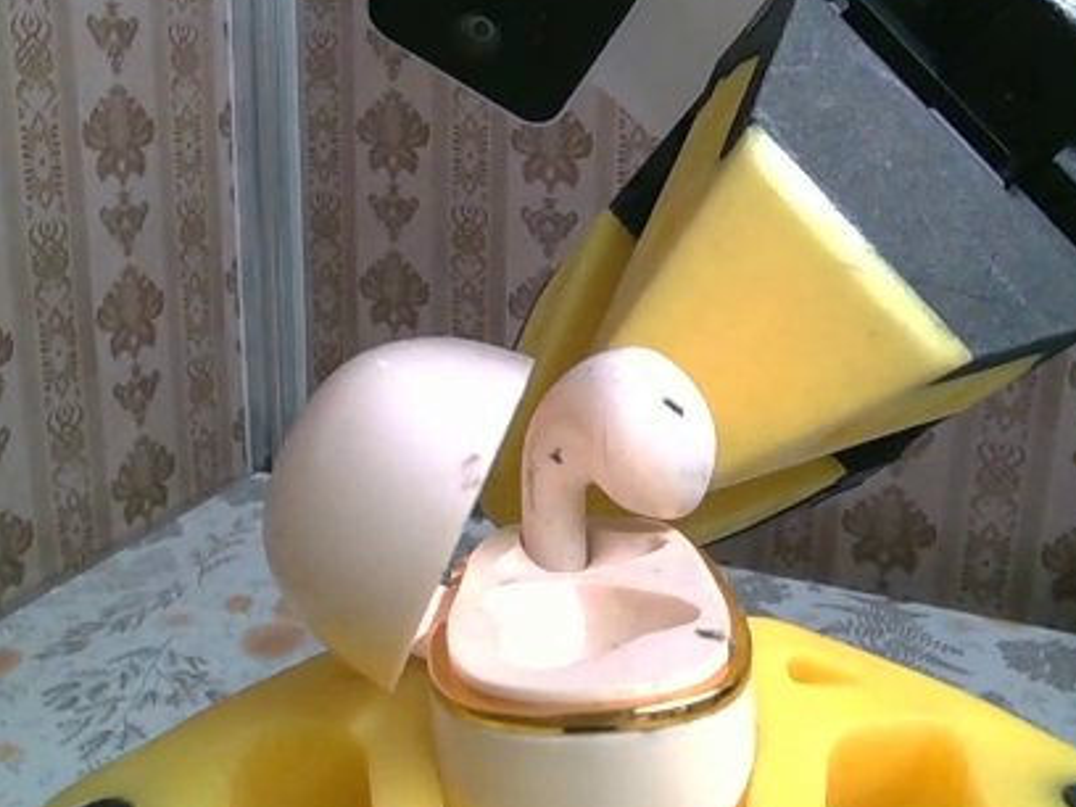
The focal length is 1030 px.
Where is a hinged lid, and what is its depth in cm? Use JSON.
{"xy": [388, 454], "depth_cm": 6.2}
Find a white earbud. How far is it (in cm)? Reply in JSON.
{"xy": [623, 428], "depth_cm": 8.1}
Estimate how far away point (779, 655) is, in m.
0.079
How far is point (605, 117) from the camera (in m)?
0.783
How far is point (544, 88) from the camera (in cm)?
18.6
